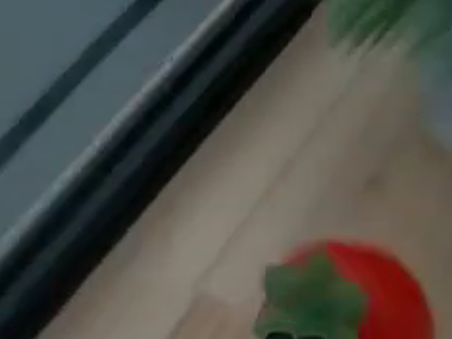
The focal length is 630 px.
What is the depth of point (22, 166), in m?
1.439
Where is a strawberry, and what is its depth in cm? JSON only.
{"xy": [343, 293], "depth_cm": 13.5}
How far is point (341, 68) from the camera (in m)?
0.238
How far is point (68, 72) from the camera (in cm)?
156.1
